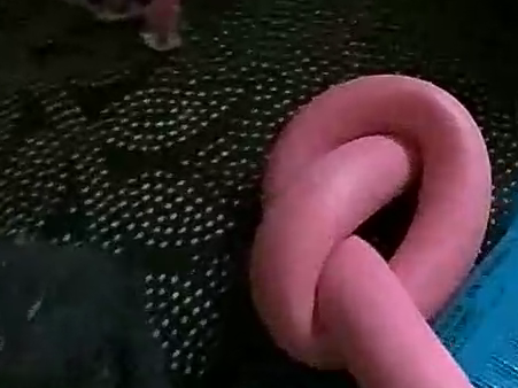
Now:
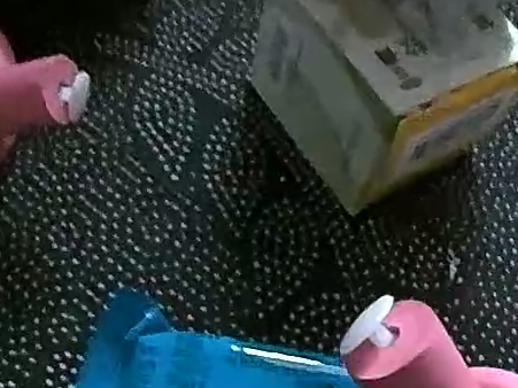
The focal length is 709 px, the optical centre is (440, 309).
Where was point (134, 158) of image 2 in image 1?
out of view
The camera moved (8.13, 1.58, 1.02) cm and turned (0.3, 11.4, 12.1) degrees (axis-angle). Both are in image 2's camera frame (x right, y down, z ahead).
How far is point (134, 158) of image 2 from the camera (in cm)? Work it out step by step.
In image 1: out of view, so can't triangulate
Depth by eye ≈ 16.3 cm
